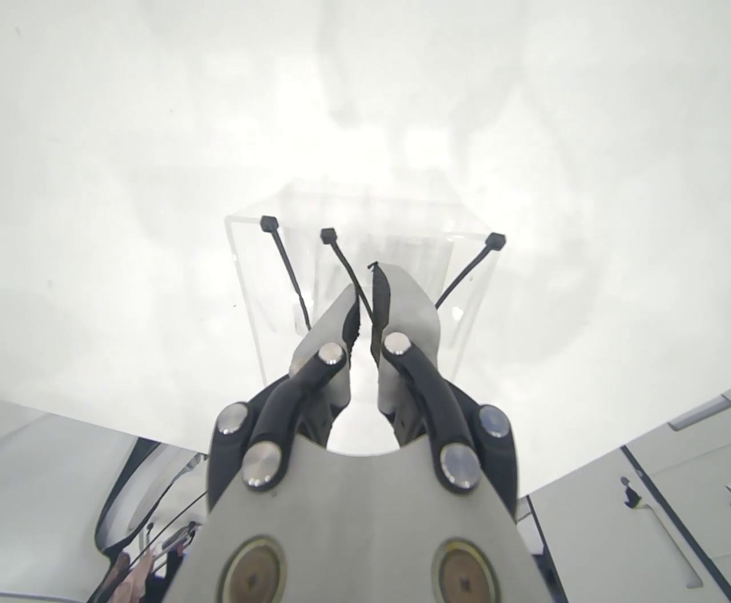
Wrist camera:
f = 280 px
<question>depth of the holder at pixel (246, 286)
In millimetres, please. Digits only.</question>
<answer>146</answer>
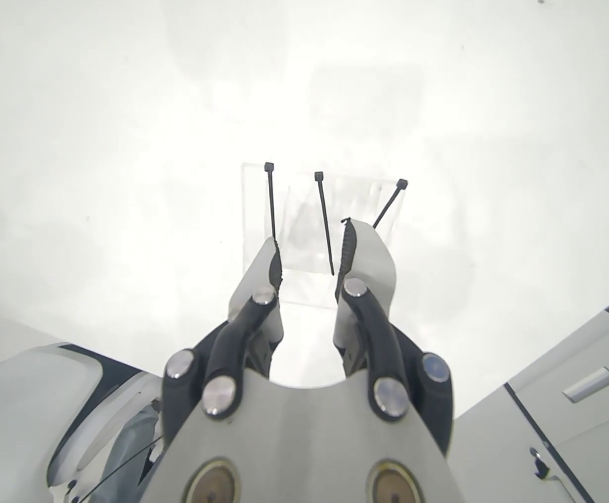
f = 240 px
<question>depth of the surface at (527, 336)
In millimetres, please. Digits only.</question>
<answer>190</answer>
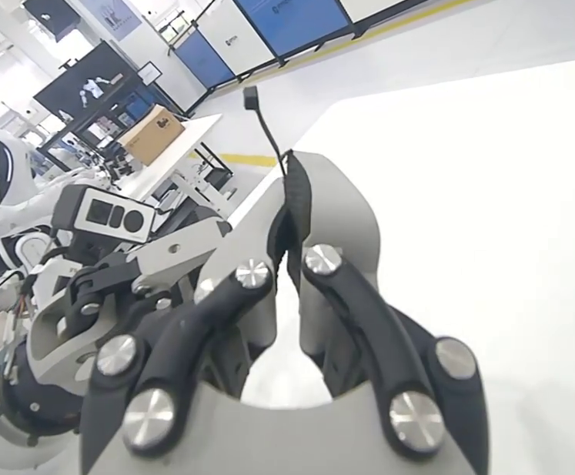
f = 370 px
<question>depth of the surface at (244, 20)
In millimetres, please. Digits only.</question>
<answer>3463</answer>
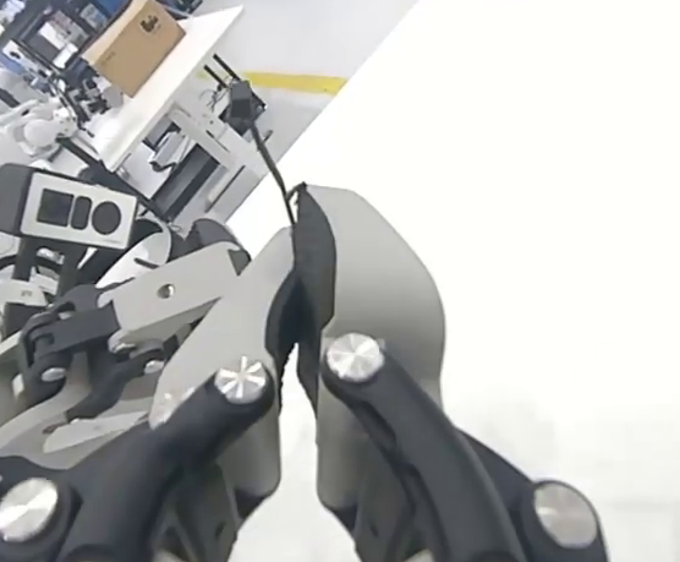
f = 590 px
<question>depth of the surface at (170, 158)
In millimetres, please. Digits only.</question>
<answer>2643</answer>
